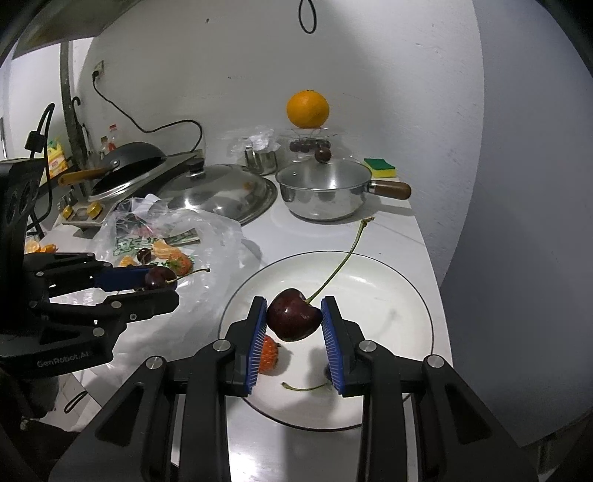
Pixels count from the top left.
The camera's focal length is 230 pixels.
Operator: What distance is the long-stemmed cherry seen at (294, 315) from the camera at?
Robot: 0.111 meters
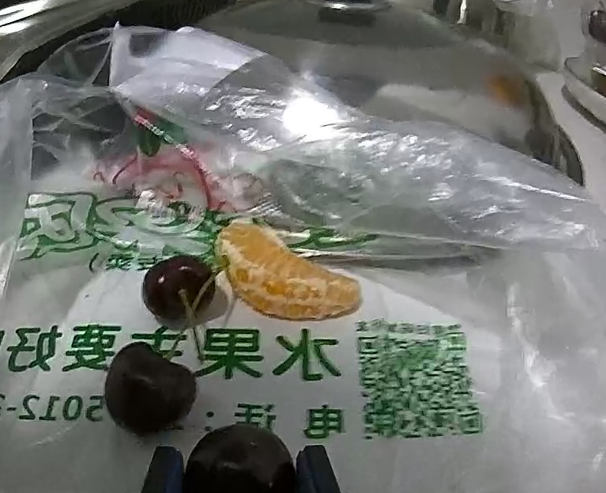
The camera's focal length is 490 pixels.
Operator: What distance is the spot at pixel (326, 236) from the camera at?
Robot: 0.195 meters
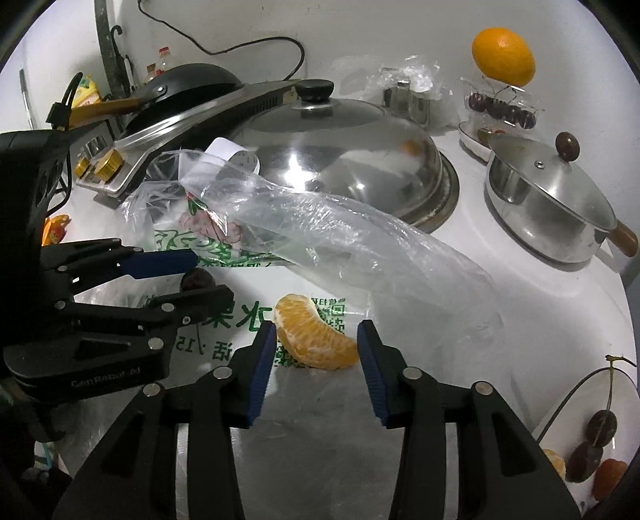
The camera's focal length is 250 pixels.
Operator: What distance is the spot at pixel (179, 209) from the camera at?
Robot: 0.188 meters
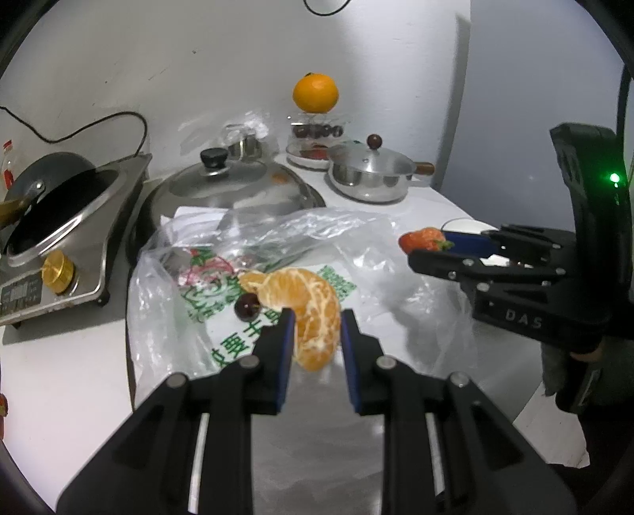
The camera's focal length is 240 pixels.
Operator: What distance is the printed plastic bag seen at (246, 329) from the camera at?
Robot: 0.215 meters
